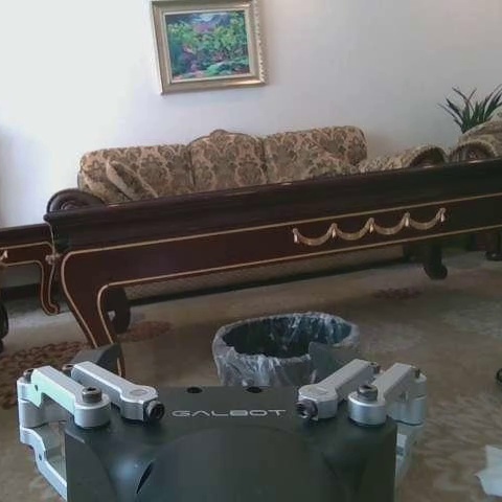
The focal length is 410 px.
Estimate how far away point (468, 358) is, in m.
1.054
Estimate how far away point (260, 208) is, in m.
1.061
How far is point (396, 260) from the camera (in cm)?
242.0
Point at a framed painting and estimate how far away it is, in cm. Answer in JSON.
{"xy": [208, 44], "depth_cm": 300.5}
